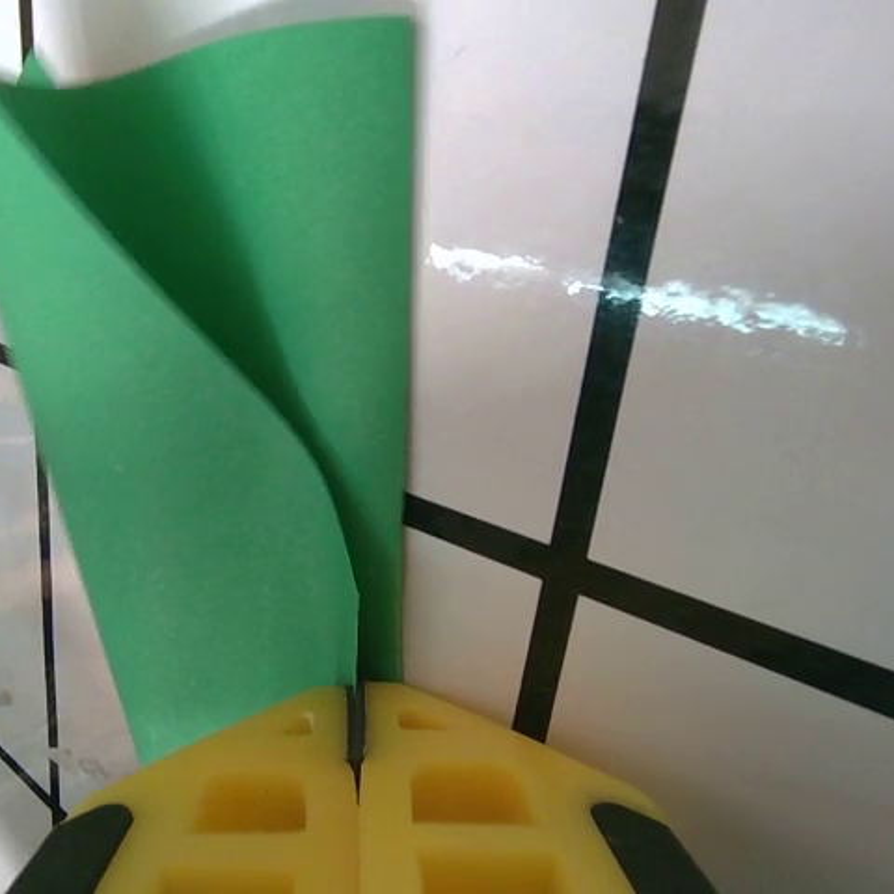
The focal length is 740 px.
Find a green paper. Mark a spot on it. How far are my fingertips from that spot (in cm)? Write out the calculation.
Where the fingertips would meet: at (358, 726), depth ≈ 9.3 cm
Green paper: at (190, 218), depth ≈ 8.8 cm
Forward = object depth − fingertip depth = 8.8 − 9.3 = -0.5 cm
Right of the fingertips ≈ -2.0 cm
Down from the fingertips ≈ -6.3 cm
Distance = √(forward² + right² + down²) = √((-0.5)² + (-2.0)² + (-6.3)²) = 6.6 cm
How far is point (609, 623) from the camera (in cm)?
7.2
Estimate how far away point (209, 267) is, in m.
0.088
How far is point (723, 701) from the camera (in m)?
0.067
